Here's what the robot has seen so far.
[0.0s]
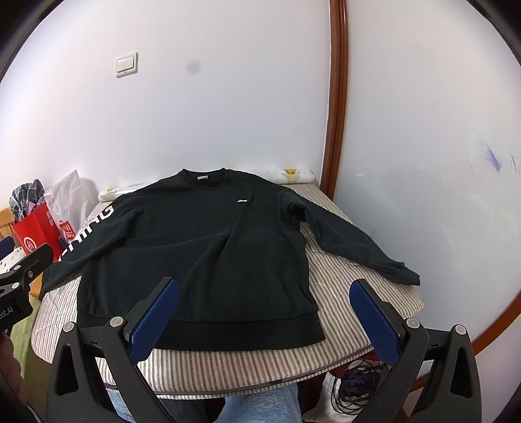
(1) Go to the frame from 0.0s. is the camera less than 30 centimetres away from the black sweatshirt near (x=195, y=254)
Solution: No
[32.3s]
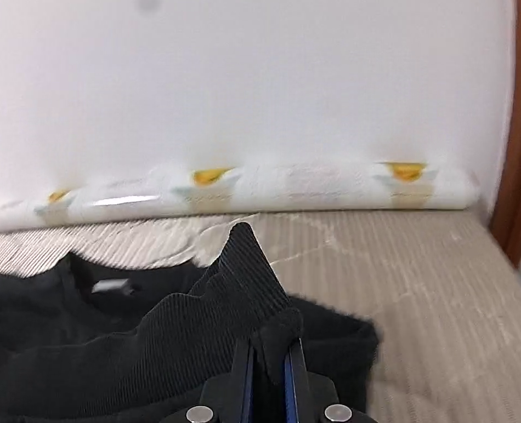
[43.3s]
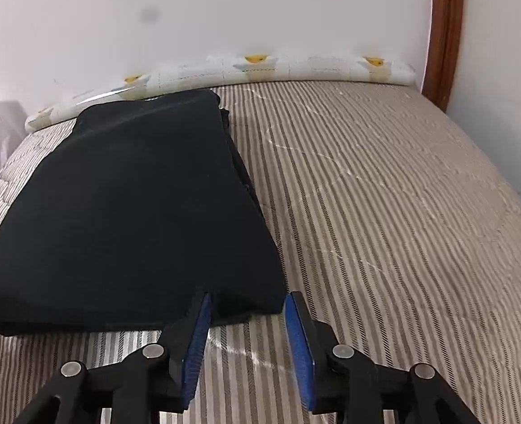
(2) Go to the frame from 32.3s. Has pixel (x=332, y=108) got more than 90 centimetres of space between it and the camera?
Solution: No
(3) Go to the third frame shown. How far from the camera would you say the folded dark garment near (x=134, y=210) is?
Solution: Approx. 20.4 centimetres
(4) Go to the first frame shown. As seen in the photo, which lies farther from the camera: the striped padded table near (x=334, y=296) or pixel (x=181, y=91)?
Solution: Pixel (x=181, y=91)
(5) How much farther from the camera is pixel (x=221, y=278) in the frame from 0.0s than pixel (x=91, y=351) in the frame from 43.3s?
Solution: 18.2 centimetres
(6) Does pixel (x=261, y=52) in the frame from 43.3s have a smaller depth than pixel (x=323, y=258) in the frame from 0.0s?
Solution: No
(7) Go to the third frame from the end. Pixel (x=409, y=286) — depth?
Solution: Approx. 34.2 centimetres
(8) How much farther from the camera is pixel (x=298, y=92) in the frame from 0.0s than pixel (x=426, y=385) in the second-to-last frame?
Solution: 41.9 centimetres
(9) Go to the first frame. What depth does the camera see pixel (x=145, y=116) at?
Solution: Approx. 51.7 centimetres
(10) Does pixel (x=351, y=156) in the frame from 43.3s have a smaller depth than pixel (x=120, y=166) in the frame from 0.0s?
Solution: Yes
